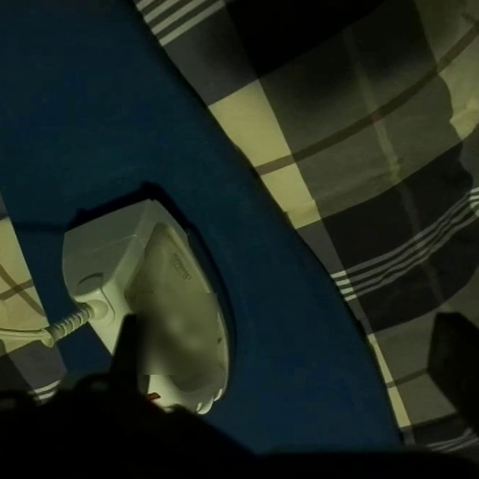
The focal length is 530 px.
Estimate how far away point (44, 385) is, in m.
0.670
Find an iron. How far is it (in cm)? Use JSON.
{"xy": [108, 248], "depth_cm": 41.6}
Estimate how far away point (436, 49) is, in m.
0.462
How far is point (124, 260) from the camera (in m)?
0.401
